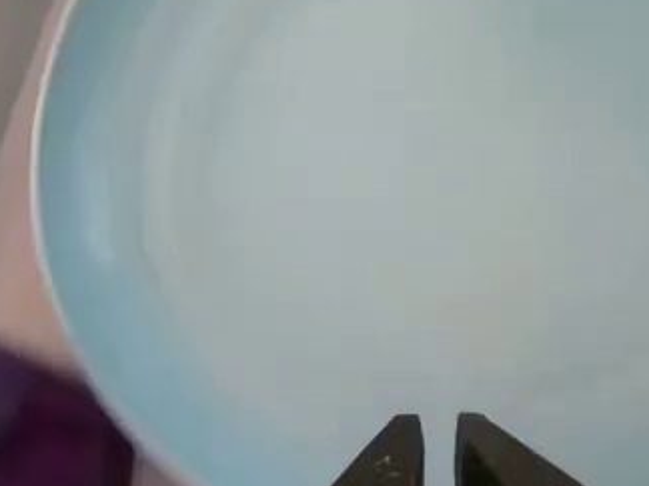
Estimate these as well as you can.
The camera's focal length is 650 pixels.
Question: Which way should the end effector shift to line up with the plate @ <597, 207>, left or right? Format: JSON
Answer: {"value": "right"}

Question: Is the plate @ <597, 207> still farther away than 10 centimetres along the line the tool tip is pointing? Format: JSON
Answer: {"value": false}

